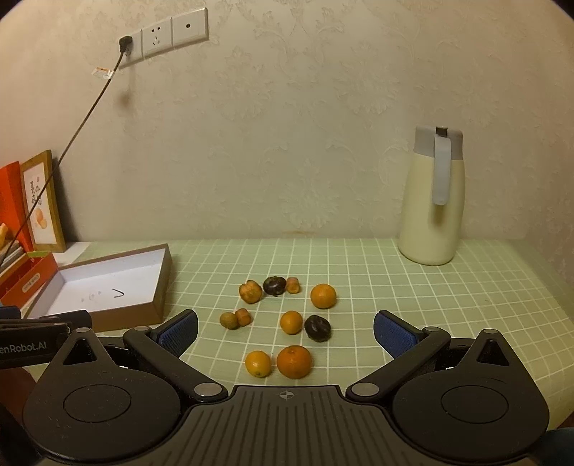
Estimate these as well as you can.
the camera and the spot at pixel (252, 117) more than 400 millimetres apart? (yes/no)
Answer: yes
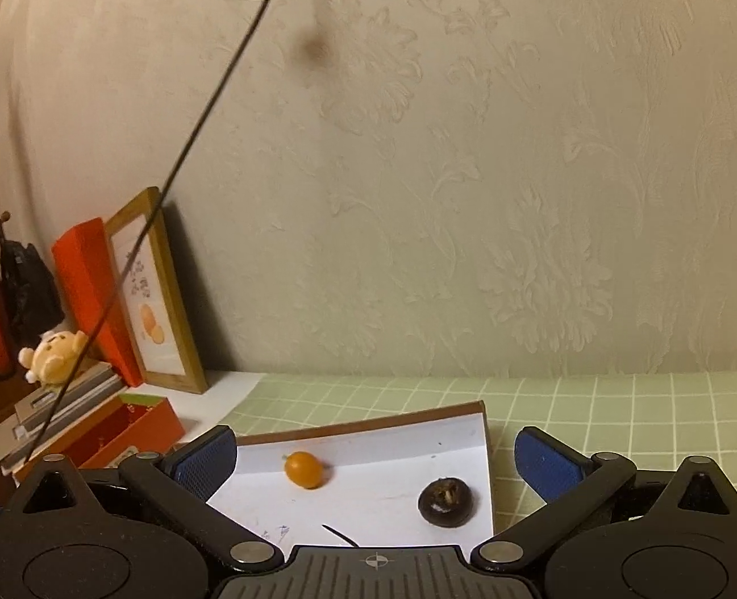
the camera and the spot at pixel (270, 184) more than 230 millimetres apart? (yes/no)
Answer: yes
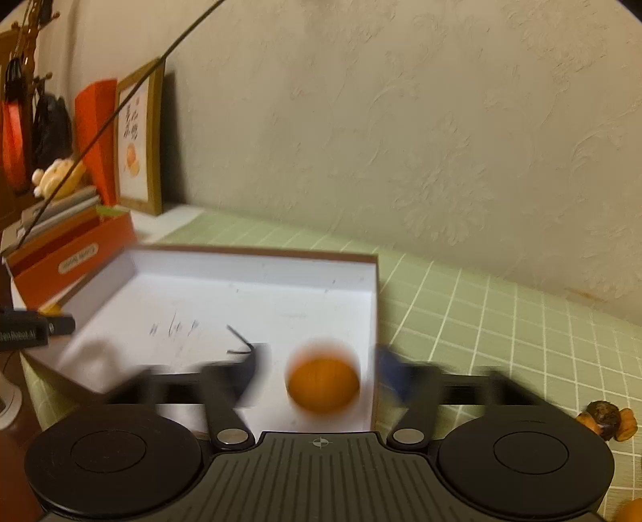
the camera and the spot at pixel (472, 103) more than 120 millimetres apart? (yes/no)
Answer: yes
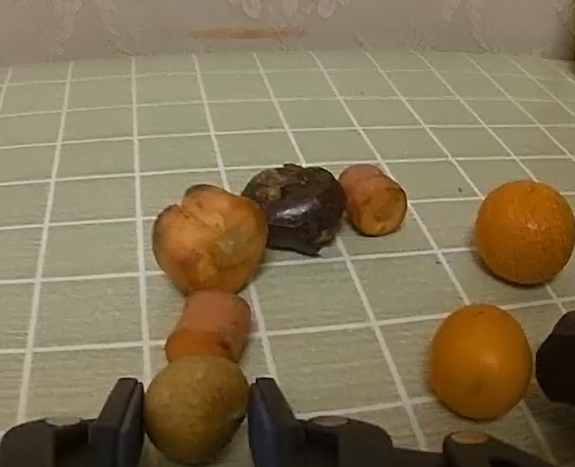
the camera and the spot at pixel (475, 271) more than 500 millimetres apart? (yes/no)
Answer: no
